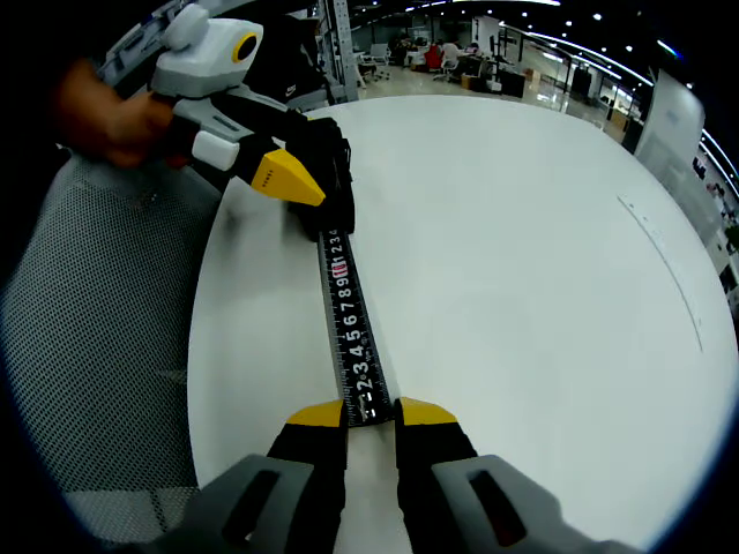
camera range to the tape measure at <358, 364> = 0.128 metres
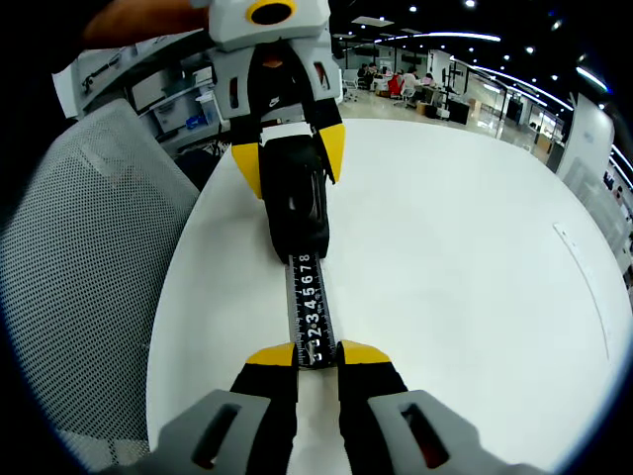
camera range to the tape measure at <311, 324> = 0.124 metres
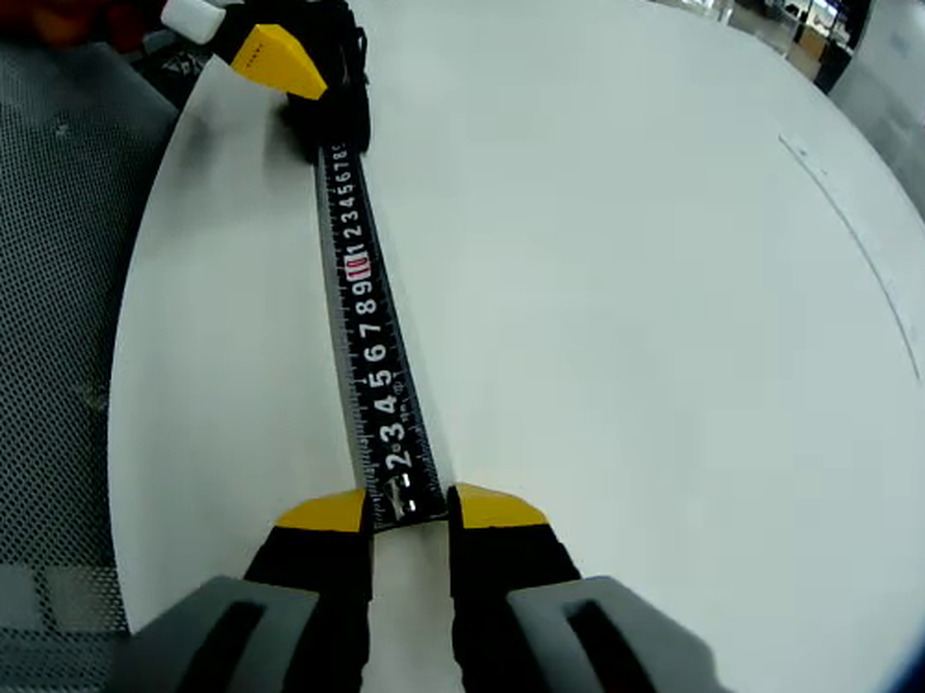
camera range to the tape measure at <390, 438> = 0.126 metres
